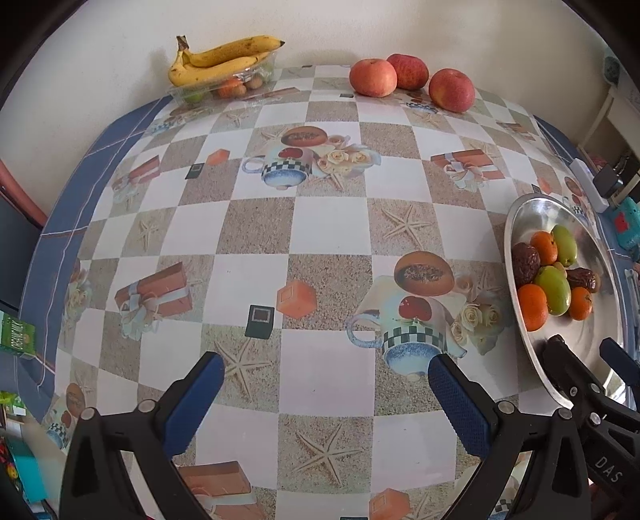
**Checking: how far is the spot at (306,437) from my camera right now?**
roughly 0.145 m

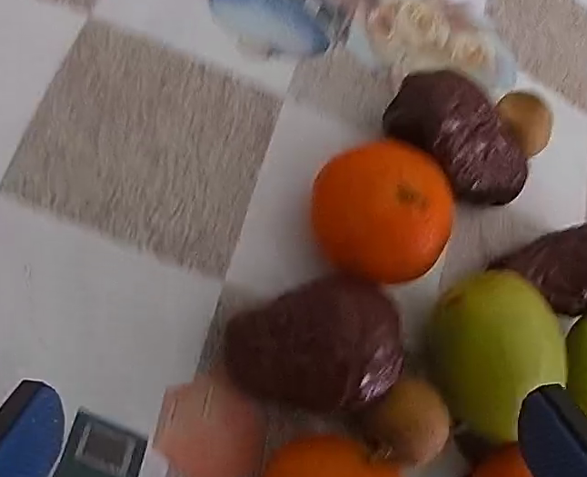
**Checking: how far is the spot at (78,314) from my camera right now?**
roughly 0.133 m

